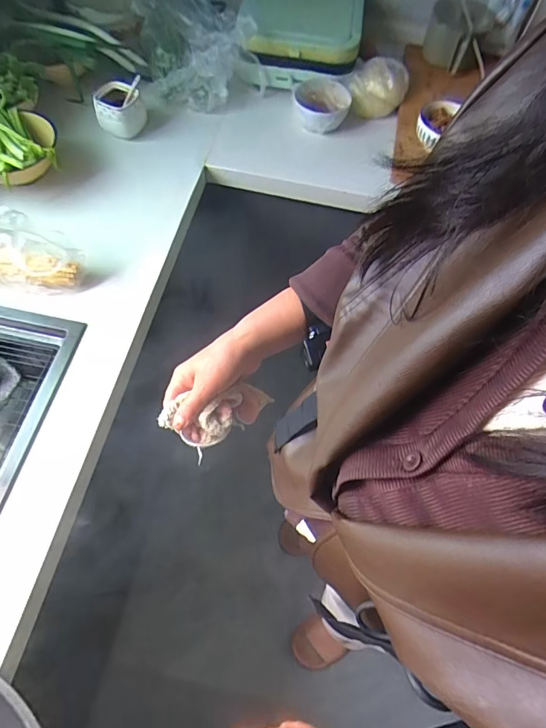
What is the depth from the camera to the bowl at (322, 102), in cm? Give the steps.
Edge pixels: (293, 103), (351, 103)
Actual size across the view ≈ 12.6 cm
Size in the image = 351 - 293 = 58 px
Focal length ≈ 430 px
Distance = focal length * actual size / size in the image = 430 * 12.6 / 58 = 93.4 cm
